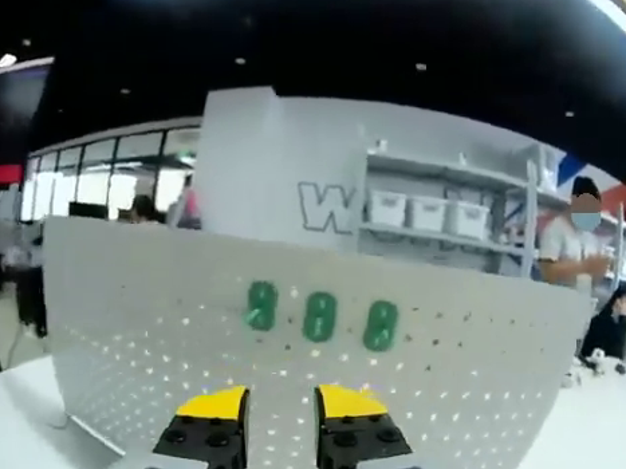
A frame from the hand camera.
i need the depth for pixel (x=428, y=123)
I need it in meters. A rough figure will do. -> About 2.60 m.
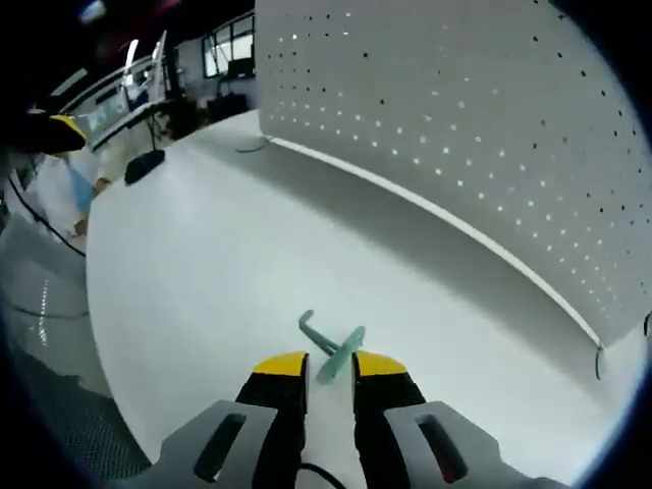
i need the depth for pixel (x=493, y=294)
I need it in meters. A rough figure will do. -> About 0.16 m.
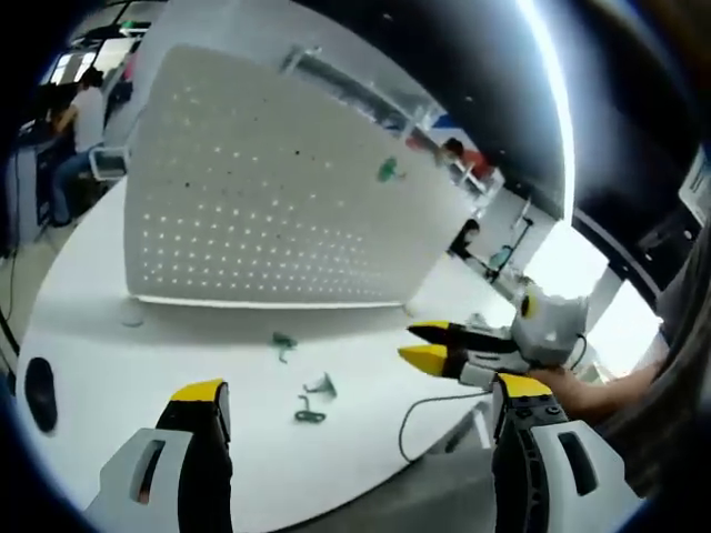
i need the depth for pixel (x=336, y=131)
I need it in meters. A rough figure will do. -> About 0.28 m.
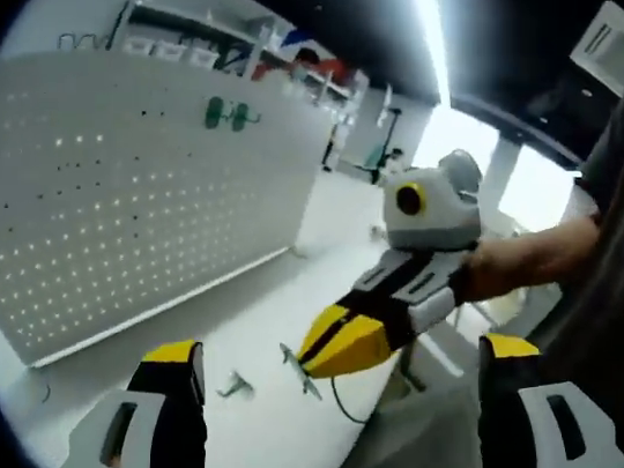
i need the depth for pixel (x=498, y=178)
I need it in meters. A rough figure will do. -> About 4.00 m.
